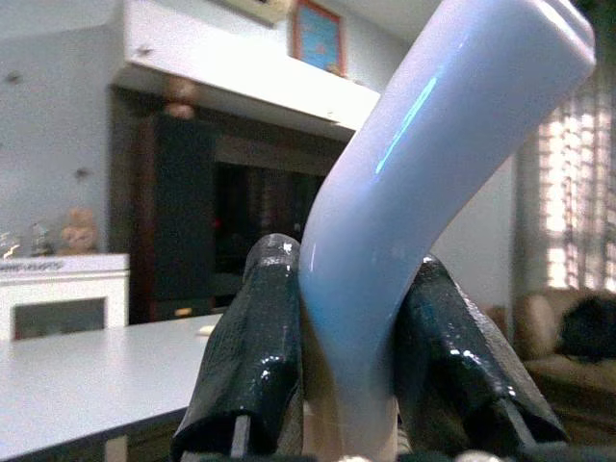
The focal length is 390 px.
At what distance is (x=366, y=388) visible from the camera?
73 millimetres

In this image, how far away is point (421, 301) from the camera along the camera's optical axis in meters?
0.063

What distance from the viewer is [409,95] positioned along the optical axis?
62 mm

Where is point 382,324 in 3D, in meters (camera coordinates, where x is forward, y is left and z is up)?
(0.068, -0.013, -0.017)

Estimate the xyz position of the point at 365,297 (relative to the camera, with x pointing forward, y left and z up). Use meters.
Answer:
(0.067, -0.010, -0.012)

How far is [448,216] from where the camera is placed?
0.065 m

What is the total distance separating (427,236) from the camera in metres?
0.065

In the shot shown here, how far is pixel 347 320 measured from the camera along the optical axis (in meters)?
0.068

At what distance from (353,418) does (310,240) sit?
3.6cm

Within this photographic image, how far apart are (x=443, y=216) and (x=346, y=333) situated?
0.086ft

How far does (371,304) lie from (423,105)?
0.110 feet

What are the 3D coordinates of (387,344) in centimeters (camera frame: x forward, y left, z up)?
(7.0, -1.4, -2.1)

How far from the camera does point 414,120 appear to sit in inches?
2.39

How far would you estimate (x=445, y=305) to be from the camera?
0.062 m

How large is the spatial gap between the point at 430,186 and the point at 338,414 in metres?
0.048

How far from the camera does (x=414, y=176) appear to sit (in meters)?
0.061

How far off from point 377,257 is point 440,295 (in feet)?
0.039

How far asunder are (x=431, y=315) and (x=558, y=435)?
2.6 cm
